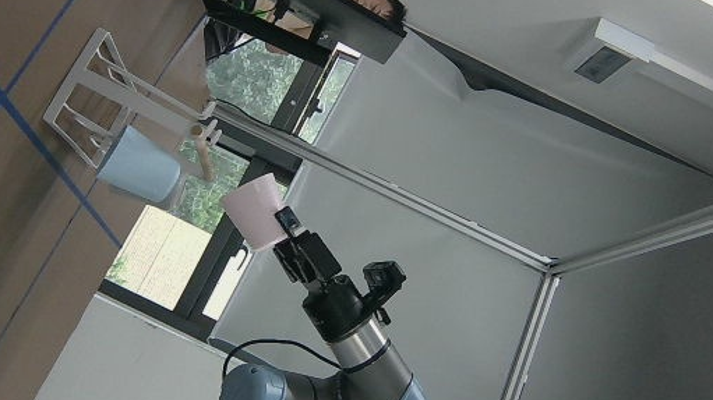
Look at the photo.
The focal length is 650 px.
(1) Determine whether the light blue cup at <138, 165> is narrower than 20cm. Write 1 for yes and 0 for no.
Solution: 1
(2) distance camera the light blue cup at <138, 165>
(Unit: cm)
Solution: The light blue cup at <138, 165> sits about 76.7cm away.
